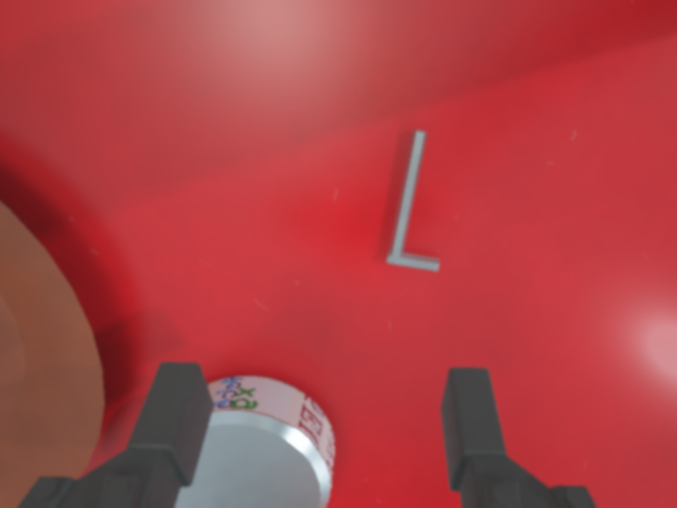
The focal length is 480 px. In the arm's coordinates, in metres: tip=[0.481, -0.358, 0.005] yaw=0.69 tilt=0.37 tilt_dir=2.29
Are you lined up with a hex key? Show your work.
Hex key: pixel (406, 209)
Where the gripper would land: (345, 262)
Error right in the image ≈ 0.027 m
Error up in the image ≈ 0.027 m
Image right, in the arm's axes = (cos(yaw), sin(yaw)) = (cos(0.69), sin(0.69)) = (0.771, 0.637)
Image up, in the arm's axes = (-sin(yaw), cos(yaw)) = (-0.637, 0.771)
Move = error right * image right + error up * image up = 0.027 * (0.771, 0.637) + 0.027 * (-0.637, 0.771) = (0.004, 0.038) m
New position = tip + move = (0.481, -0.358) + (0.004, 0.038) = (0.485, -0.320) m
Distance to move = sqrt(0.004^2 + 0.038^2) = 0.038 m
Lined up (within 0.02 m)? 0.038 >= 0.02, so no
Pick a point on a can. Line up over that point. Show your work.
Can: pixel (263, 449)
Where the gripper would land: (345, 262)
Error right in the image ≈ -0.035 m
Error up in the image ≈ -0.079 m
Image right, in the arm's axes = (cos(yaw), sin(yaw)) = (cos(0.69), sin(0.69)) = (0.771, 0.637)
Image up, in the arm's axes = (-sin(yaw), cos(yaw)) = (-0.637, 0.771)
Move = error right * image right + error up * image up = -0.035 * (0.771, 0.637) + (-0.079) * (-0.637, 0.771) = (0.023, -0.083) m
New position = tip + move = (0.481, -0.358) + (0.023, -0.083) = (0.504, -0.441) m
Distance to move = sqrt(0.023^2 + (-0.083)^2) = 0.086 m
Lined up already (within 0.02 m)? 0.086 >= 0.02, so no
